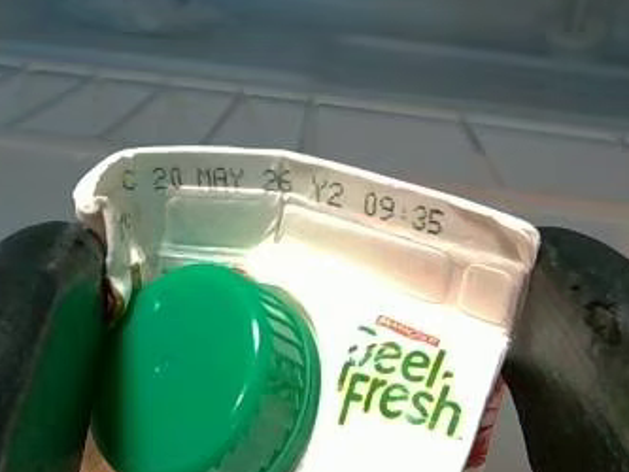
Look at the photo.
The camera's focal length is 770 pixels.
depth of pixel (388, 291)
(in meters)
Roughly 0.095 m from the viewpoint.
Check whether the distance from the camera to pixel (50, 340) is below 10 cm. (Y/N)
Y.
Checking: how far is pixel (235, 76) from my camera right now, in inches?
It's about 11.9 in away.
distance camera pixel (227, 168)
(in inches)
3.8 in, roughly.
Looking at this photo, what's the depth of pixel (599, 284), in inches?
Roughly 3.1 in from the viewpoint.
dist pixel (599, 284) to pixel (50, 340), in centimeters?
Looks like 5.4 cm.
